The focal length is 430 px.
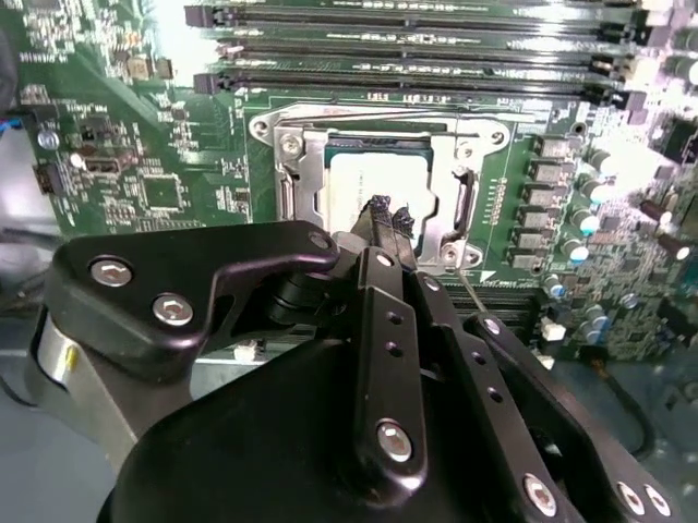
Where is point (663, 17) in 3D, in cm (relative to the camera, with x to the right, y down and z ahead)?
(10.1, -7.7, 13.6)

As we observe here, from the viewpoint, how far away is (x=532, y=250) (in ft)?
0.64

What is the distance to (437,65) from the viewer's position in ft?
0.52

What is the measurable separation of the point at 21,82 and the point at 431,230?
0.17 metres

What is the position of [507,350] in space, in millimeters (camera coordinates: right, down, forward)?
(41, 23, 109)

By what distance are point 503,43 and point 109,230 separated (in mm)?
182

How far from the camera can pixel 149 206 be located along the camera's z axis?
190 mm

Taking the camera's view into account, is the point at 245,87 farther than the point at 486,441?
Yes

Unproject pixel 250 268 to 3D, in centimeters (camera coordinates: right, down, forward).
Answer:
(-2.0, 0.2, 9.2)

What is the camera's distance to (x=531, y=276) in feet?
0.68

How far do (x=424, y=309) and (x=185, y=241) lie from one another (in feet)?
0.20

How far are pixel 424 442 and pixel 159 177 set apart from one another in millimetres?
161

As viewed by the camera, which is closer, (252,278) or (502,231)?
(252,278)

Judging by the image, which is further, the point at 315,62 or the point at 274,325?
the point at 315,62

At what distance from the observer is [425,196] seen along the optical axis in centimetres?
17.8

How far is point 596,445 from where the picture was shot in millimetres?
86

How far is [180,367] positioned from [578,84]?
0.17 m

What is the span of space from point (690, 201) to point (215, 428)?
21.4cm

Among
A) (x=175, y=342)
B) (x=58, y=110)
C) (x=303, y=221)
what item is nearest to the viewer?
(x=175, y=342)

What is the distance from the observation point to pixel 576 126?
0.17m

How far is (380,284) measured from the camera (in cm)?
10.8

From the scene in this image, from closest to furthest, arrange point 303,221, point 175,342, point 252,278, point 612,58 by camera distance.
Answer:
point 175,342 < point 252,278 < point 303,221 < point 612,58

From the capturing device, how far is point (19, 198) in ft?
0.67
